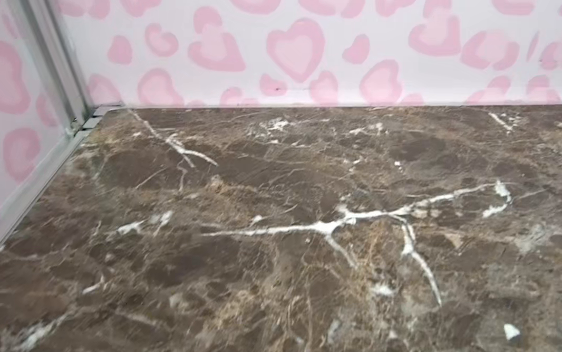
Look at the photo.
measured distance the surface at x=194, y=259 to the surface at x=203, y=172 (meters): 0.10
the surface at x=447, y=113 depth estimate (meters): 0.43
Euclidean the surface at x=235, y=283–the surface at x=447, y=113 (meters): 0.33
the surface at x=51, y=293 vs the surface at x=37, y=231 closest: surface at x=51, y=293
